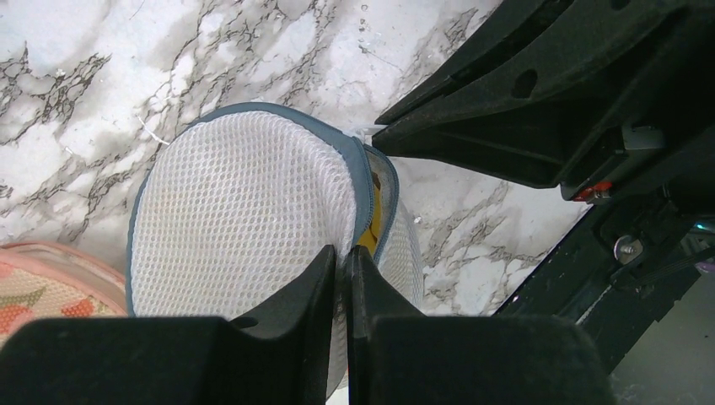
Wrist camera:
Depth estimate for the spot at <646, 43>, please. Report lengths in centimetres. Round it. 8 centimetres
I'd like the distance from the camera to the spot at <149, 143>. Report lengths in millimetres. 285 millimetres
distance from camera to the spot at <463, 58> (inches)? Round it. 5 inches
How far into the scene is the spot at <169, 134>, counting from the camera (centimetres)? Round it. 29 centimetres
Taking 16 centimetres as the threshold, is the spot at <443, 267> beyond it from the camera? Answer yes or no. yes
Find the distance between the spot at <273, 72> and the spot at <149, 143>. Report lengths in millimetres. 113 millimetres
